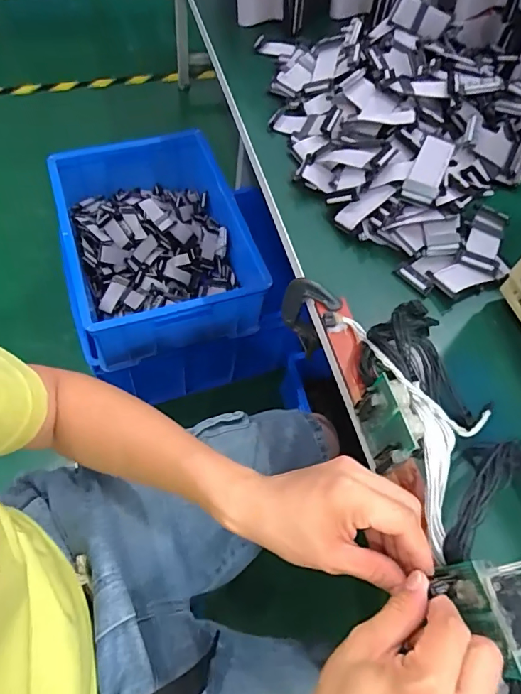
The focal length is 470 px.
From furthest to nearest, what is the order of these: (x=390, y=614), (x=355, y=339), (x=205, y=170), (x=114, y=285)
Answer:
(x=205, y=170) > (x=114, y=285) > (x=355, y=339) > (x=390, y=614)

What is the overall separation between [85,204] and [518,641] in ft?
3.623

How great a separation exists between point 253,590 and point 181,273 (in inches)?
27.75

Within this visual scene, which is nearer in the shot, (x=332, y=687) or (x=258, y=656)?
(x=332, y=687)

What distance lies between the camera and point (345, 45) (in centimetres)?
65.8

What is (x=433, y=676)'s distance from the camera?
0.259 m

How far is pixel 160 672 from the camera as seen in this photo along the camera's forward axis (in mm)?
439

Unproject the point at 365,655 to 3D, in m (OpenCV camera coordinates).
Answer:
(0.061, 0.184, 0.290)

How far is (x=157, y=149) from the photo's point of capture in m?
1.063

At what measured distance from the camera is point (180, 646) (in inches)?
18.35

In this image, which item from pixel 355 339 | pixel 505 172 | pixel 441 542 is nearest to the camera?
pixel 441 542

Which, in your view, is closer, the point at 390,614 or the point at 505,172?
the point at 390,614

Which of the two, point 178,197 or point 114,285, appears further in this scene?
point 178,197

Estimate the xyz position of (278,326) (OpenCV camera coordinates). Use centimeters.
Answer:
(3.8, -4.8, 108.0)

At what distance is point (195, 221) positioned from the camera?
1.099 metres

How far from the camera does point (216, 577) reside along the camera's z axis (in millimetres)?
576

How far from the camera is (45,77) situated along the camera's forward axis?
81.91 inches

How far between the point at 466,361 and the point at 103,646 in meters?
0.427

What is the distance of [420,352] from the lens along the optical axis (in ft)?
1.511

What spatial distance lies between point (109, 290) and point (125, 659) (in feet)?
2.381

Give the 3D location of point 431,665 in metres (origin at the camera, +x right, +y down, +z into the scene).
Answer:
(0.090, 0.171, 0.264)

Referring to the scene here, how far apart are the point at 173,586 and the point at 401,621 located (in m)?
0.263

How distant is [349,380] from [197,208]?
0.813 meters
